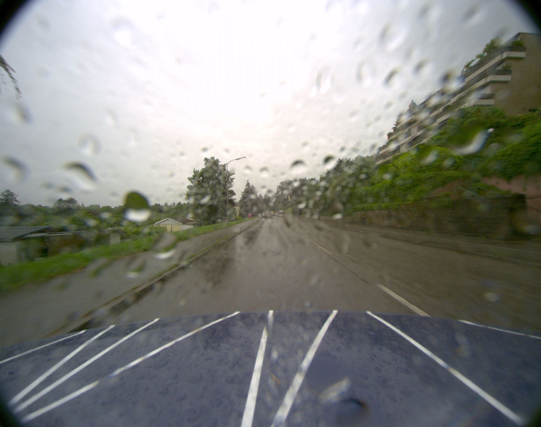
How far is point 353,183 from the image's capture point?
2358cm

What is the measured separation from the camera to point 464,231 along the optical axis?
9.28m

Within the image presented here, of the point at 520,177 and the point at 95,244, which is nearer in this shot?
the point at 520,177

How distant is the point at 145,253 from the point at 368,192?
19864 mm

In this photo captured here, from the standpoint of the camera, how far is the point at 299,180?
68299 millimetres

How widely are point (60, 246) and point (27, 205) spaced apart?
92676 mm

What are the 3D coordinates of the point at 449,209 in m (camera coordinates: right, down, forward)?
(9.56, -0.31, 10.23)

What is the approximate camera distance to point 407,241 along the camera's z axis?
9285 mm

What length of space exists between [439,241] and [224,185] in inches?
1251

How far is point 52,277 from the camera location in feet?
14.9

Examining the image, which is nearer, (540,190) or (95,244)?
(540,190)

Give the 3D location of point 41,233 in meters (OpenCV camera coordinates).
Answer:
(-13.48, 1.03, 11.13)

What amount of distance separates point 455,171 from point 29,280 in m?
22.3

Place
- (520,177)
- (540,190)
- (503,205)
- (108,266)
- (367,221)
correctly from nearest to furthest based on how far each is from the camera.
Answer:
(108,266)
(503,205)
(540,190)
(520,177)
(367,221)

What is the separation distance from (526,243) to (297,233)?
11083 millimetres

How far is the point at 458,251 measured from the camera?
6.68 metres

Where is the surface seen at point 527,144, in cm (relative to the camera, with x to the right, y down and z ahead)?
(1164, -325, 865)

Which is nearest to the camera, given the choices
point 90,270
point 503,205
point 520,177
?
point 90,270

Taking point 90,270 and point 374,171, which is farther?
point 374,171

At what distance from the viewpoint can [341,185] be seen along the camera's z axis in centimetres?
2492

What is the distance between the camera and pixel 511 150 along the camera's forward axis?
929 cm

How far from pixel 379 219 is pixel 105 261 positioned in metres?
18.3

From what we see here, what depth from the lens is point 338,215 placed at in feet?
87.1
